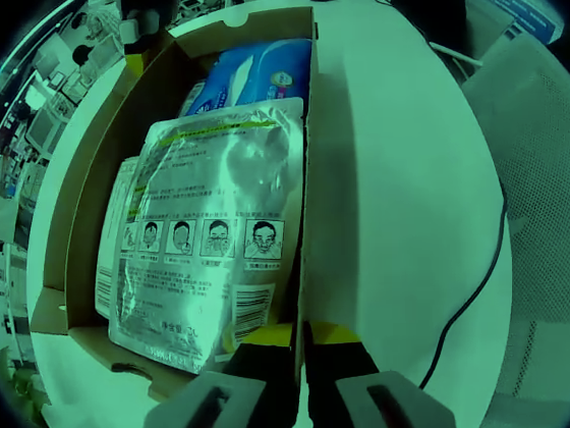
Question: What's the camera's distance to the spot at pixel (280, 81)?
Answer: About 13.3 cm from the camera.

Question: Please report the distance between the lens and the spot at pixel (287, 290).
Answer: Around 9.7 cm.

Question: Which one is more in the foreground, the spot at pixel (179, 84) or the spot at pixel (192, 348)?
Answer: Going with the spot at pixel (192, 348).

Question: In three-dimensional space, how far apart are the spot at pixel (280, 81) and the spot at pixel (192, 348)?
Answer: Roughly 17.0 cm.

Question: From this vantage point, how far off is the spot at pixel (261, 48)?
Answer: The spot at pixel (261, 48) sits about 15.7 cm away.

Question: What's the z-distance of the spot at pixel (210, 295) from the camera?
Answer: Somewhere near 8.8 cm.

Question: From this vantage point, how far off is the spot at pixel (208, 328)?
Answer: I'd estimate 8.3 cm.

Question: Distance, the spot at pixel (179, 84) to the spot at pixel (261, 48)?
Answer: About 9.7 cm apart.

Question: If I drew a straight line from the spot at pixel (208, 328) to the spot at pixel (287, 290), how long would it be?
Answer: They're about 4.2 cm apart.

